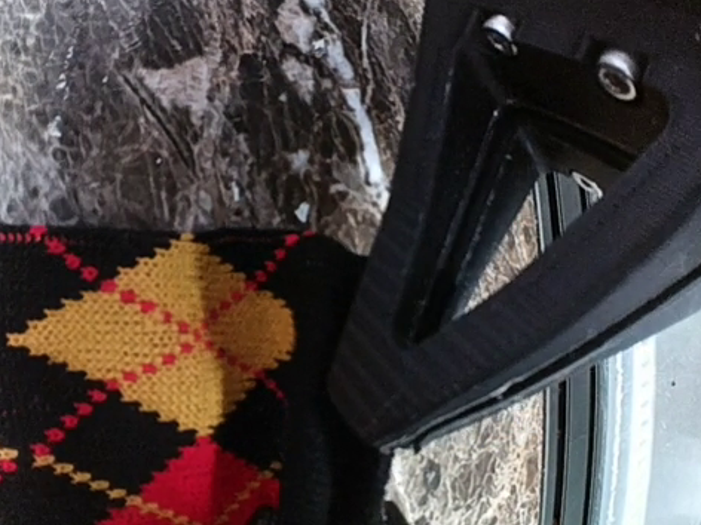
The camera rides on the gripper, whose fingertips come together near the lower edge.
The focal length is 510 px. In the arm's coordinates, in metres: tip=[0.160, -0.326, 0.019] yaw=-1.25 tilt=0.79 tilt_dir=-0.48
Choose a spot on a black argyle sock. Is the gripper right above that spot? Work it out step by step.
Black argyle sock: at (76, 401)
Going straight down, the gripper lands at: (326, 524)
Gap right in the picture: about -0.046 m
Gap up in the picture: about 0.029 m
Picture right, in the arm's axes = (cos(yaw), sin(yaw)) = (cos(-1.25), sin(-1.25)) = (0.315, -0.949)
Picture up, in the arm's axes = (-sin(yaw), cos(yaw)) = (0.949, 0.315)
Move = gap right * picture right + gap up * picture up = -0.046 * (0.315, -0.949) + 0.029 * (0.949, 0.315) = (0.013, 0.053) m
Target = tip + move = (0.160, -0.326) + (0.013, 0.053) = (0.173, -0.273) m
Distance to move = sqrt(0.013^2 + 0.053^2) = 0.055 m
Lined up (within 0.02 m)? 0.055 >= 0.02, so no
